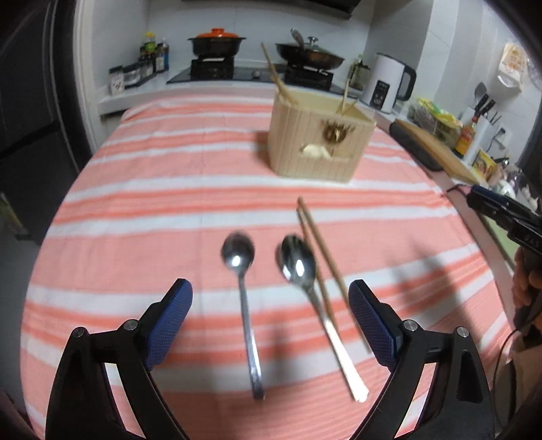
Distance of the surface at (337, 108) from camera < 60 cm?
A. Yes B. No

A

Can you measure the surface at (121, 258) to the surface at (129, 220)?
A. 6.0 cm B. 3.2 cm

A

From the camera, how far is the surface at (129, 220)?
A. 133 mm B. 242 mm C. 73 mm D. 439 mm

B

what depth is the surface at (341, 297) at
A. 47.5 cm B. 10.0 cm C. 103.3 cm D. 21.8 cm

D

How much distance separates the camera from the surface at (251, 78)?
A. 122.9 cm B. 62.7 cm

B

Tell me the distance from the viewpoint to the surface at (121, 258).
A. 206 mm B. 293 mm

A

